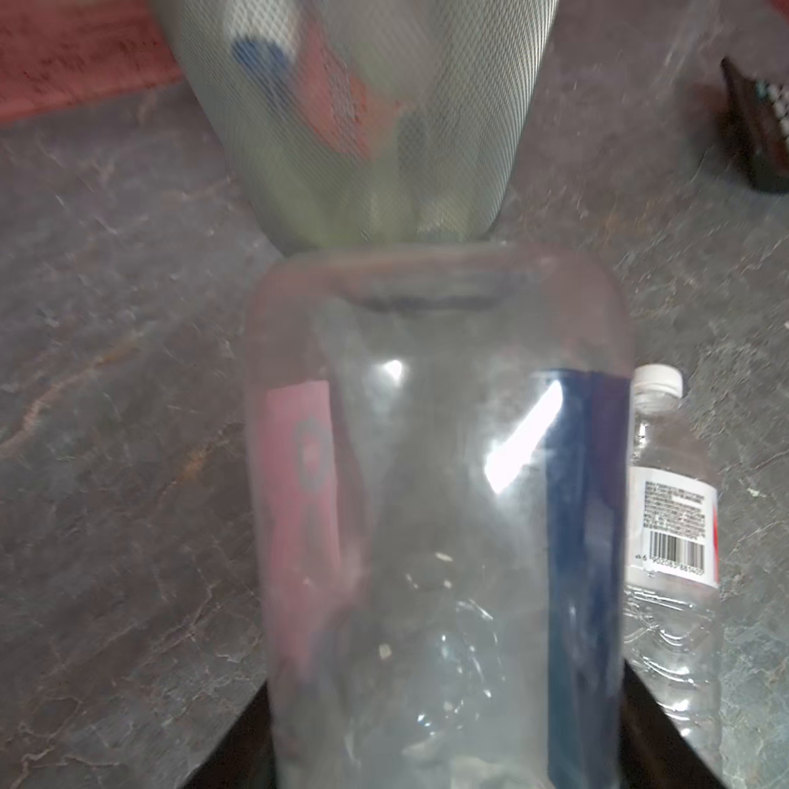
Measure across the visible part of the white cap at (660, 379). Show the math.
Actual size ~ 2.9 cm
Edges: (634, 375), (682, 383)
Size in the image = sqrt((682 - 634)**2 + (383 - 375)**2) = 49 px
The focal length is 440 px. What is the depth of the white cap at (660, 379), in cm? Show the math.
Distance from the camera = focal length * actual size / size in the image = 440 * 2.9 / 49 = 26.0 cm
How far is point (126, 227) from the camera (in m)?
0.350
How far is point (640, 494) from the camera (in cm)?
23.5
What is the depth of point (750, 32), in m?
0.495
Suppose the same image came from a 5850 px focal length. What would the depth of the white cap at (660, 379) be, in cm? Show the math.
Distance from the camera = focal length * actual size / size in the image = 5850 * 2.9 / 49 = 346.2 cm
